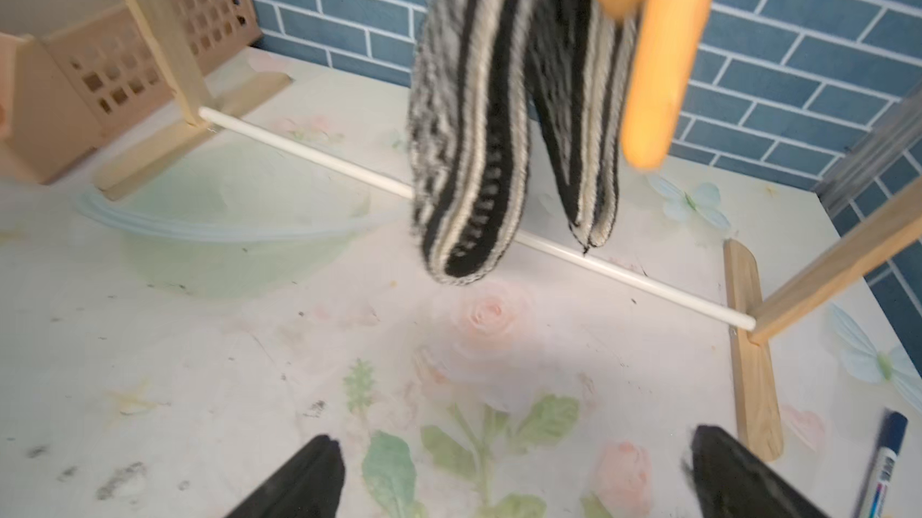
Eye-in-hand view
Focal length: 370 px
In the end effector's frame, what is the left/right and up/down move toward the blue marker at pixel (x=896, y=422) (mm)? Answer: You'd move 348 mm right and 198 mm down.
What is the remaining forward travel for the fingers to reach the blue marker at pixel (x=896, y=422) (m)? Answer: Something like 0.166 m.
